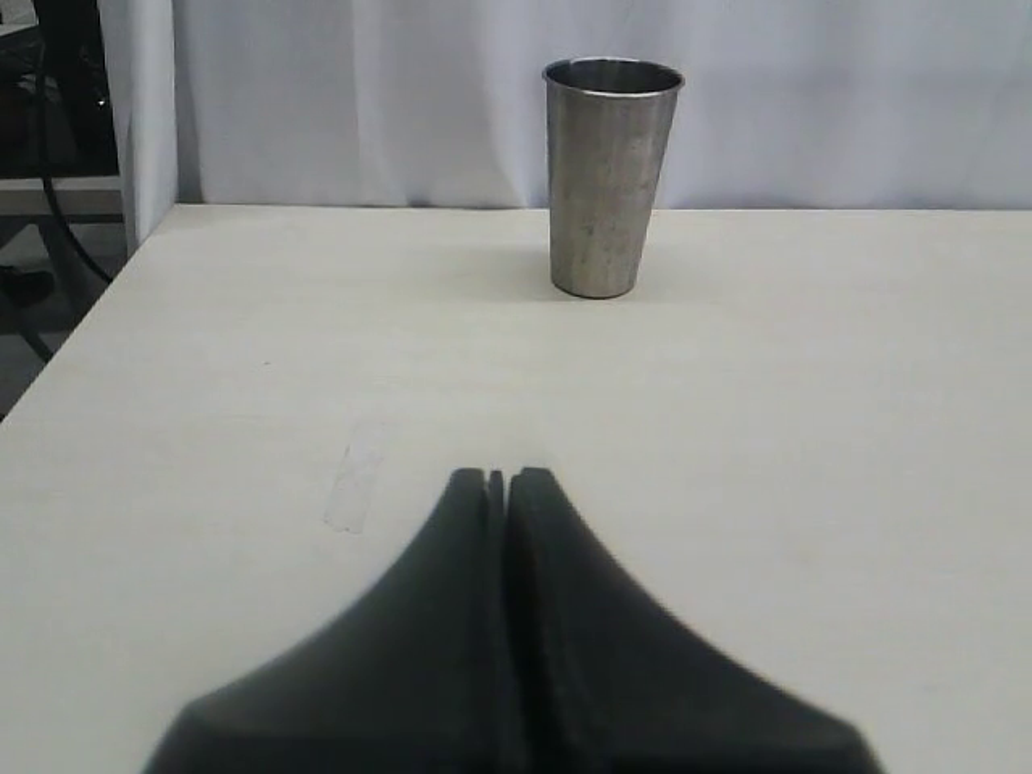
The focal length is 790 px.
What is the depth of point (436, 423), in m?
0.43
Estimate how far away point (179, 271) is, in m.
0.57
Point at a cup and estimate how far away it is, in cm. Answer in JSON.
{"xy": [610, 176], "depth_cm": 48.9}
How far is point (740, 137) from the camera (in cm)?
65.8
